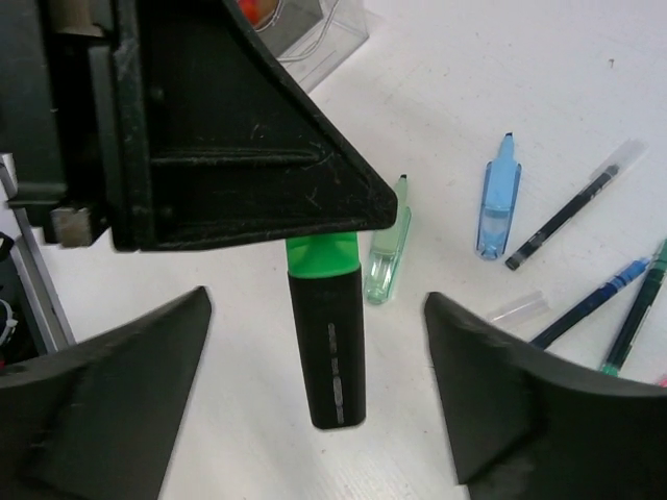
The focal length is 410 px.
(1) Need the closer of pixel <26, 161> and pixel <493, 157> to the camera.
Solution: Pixel <26, 161>.
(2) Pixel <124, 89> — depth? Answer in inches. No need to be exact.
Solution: 4 in.
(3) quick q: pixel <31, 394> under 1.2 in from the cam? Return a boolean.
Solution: False
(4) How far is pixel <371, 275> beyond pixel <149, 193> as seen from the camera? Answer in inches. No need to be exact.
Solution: 9 in.
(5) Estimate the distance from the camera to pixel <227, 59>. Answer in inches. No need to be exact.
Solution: 4 in.
